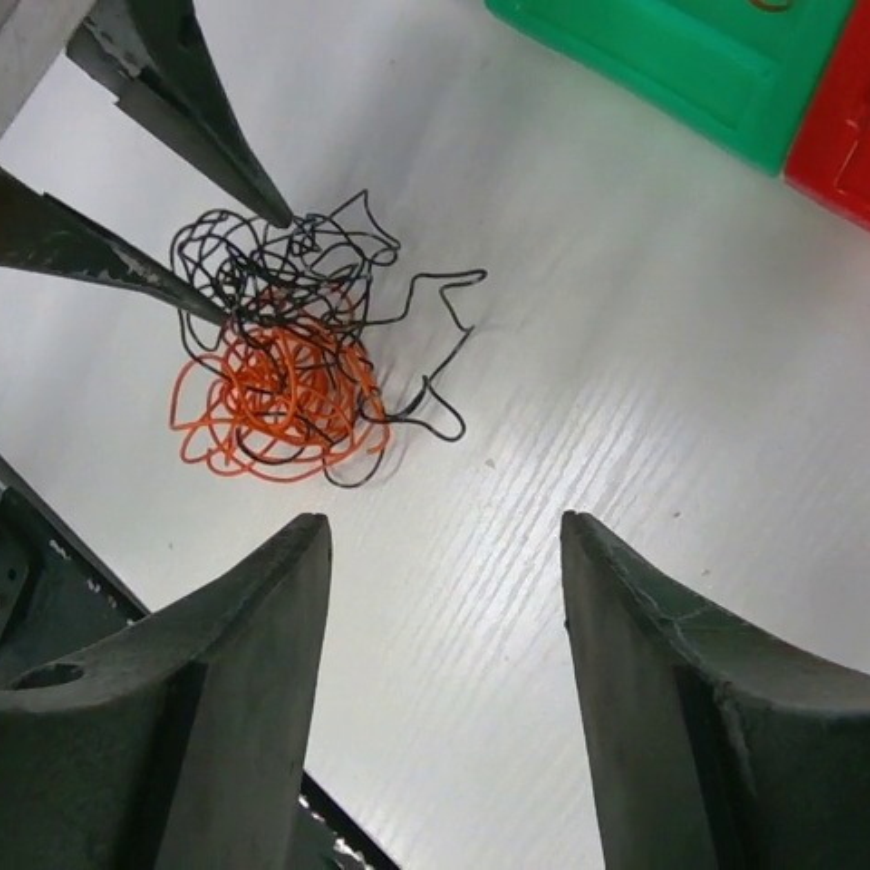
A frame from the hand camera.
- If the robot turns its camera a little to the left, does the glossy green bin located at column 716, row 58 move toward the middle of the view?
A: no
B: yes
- A
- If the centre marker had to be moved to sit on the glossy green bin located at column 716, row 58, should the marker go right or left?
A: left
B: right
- B
